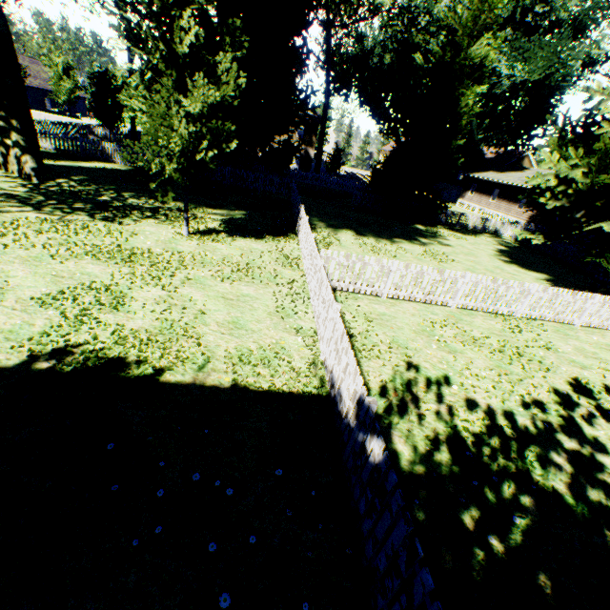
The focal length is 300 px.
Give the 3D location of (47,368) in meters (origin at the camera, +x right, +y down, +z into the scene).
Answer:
(-4.13, 1.02, 4.89)

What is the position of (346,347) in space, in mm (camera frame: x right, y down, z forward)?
(661, 676, 4863)

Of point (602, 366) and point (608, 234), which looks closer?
point (602, 366)

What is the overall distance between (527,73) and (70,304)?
142ft

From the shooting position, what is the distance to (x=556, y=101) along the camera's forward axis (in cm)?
3127

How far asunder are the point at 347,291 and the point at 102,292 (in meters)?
6.71

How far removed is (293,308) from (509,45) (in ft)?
147

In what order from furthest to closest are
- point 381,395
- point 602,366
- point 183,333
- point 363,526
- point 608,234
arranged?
1. point 608,234
2. point 602,366
3. point 183,333
4. point 381,395
5. point 363,526

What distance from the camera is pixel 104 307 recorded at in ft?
21.4

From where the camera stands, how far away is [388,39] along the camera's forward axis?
1340 inches

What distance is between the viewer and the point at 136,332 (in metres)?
6.07

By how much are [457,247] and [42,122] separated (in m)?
35.7

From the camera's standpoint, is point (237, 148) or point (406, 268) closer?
point (406, 268)

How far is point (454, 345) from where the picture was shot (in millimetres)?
8133

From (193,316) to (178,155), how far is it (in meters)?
5.72

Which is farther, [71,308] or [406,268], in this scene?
[406,268]

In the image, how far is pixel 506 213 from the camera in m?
36.3

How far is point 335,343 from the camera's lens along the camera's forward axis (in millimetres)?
5496

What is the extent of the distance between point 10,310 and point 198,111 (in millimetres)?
6927

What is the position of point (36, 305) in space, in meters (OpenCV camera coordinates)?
(-5.48, 0.01, 6.23)

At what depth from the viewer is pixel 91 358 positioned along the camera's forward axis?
5.25m

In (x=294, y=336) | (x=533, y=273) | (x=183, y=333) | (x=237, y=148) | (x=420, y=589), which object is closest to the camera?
(x=420, y=589)

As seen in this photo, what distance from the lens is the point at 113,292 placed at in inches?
282
